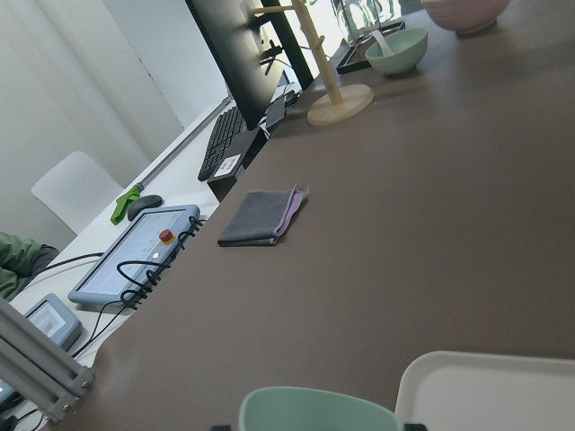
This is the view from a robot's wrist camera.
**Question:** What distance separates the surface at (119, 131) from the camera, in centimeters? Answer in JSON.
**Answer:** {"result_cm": 252.7}

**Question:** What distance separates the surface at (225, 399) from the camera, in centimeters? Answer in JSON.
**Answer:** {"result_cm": 45.0}

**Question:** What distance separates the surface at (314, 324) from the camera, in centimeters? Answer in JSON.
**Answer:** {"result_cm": 47.6}

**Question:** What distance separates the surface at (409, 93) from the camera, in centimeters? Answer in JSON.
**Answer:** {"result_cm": 82.3}

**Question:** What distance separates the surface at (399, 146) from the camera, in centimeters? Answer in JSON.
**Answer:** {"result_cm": 69.2}

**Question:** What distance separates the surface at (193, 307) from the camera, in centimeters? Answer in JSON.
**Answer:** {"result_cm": 59.6}

